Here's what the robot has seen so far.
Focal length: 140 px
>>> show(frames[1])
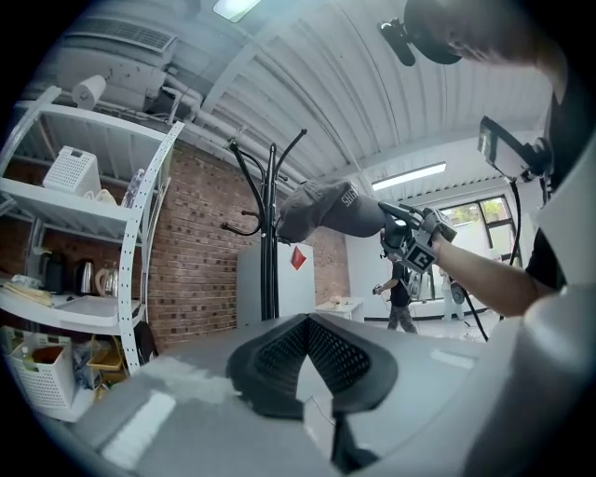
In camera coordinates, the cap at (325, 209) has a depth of 0.29 m.
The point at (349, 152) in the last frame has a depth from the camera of 1.51 m.
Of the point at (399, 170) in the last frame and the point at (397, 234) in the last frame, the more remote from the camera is the point at (399, 170) in the last frame.
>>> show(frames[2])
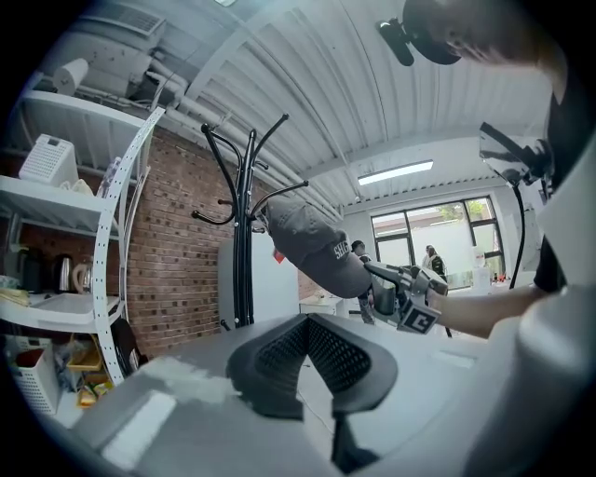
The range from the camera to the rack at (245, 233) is 0.36 m.
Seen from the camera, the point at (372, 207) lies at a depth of 3.25 m.
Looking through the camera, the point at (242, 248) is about 0.35 m away.
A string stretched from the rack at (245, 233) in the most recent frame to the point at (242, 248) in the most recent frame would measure 0.04 m.
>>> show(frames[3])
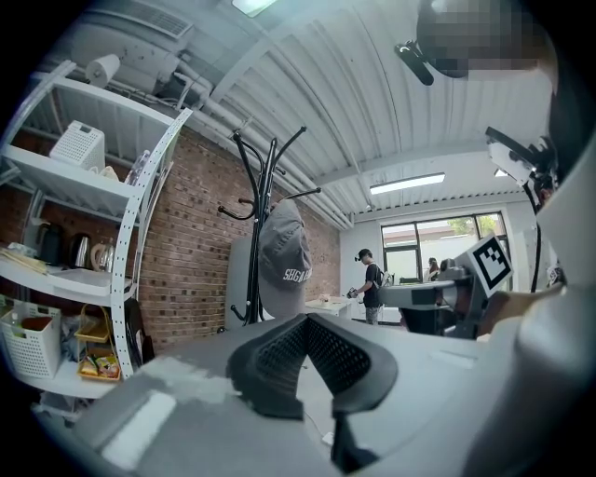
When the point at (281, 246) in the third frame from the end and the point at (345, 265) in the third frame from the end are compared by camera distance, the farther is the point at (345, 265) in the third frame from the end.
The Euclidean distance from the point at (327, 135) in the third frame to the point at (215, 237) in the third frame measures 1.78 m.
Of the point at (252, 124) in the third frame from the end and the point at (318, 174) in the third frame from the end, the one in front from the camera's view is the point at (252, 124) in the third frame from the end.
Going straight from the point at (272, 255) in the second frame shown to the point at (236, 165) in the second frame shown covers 1.33 m.
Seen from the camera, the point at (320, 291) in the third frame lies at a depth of 2.71 m.
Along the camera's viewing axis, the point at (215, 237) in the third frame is 1.23 m out.
